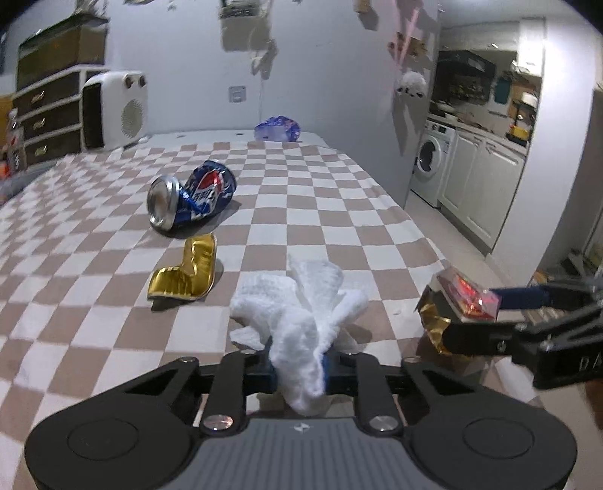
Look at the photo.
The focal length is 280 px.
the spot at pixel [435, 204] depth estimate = 2441 mm
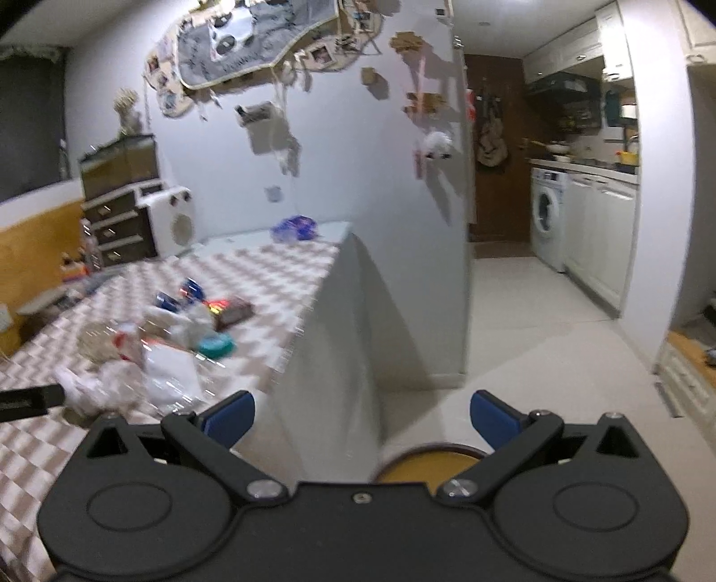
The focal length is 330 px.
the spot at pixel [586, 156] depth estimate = 2274 mm
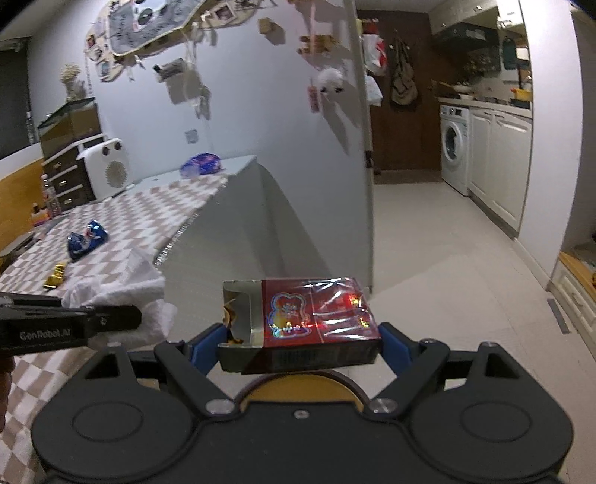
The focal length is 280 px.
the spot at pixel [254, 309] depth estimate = 131 mm
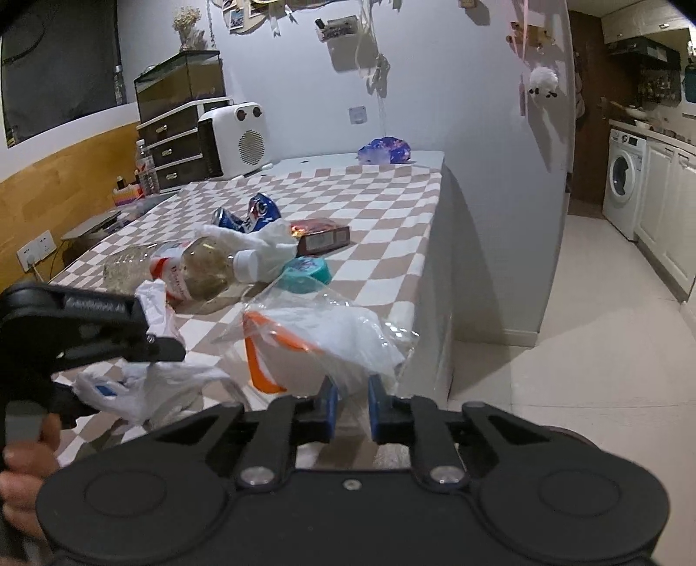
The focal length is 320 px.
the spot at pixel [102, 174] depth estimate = 967 mm
